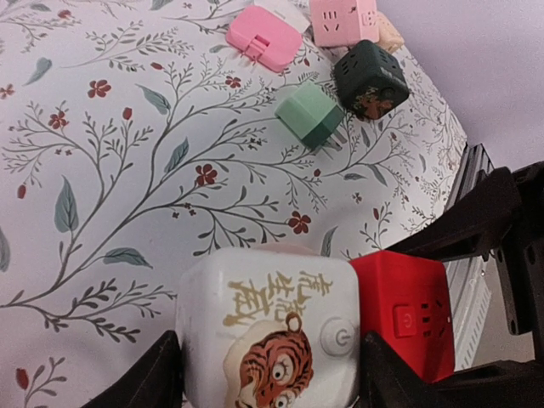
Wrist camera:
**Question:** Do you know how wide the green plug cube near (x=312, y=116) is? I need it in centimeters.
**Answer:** 4.3 cm

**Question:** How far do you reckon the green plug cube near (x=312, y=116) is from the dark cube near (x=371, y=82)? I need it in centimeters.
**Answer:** 8.4 cm

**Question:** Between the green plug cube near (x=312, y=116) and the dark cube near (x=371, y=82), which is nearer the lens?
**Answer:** The green plug cube

